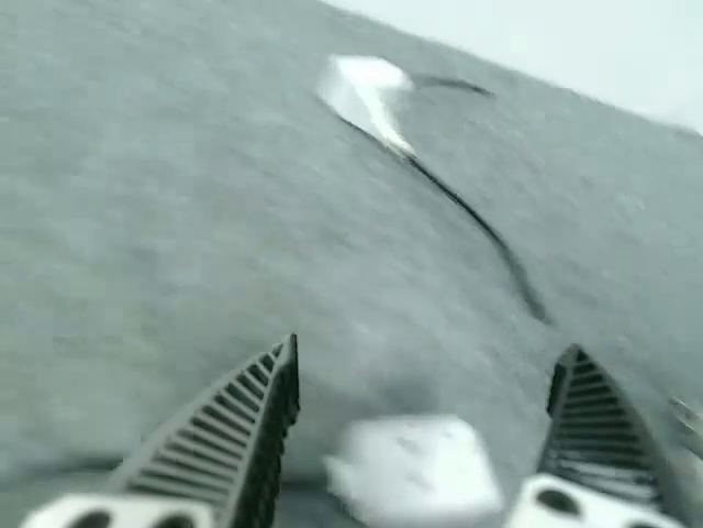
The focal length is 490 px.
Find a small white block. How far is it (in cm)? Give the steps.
Location: (403, 470)
Opposite edges: (330, 473), (491, 469)
Size in the image = √((491 − 330)² + (473 − 469)²) = 161 px
True size ≈ 6.0 cm
Distance = focal length × true size / size in the image = 490 × 6.0 / 161 = 18.3 cm
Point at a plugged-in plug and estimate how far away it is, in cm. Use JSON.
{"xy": [363, 88], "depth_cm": 29.3}
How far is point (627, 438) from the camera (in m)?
0.083
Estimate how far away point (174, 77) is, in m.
0.271
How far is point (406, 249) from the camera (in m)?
0.269
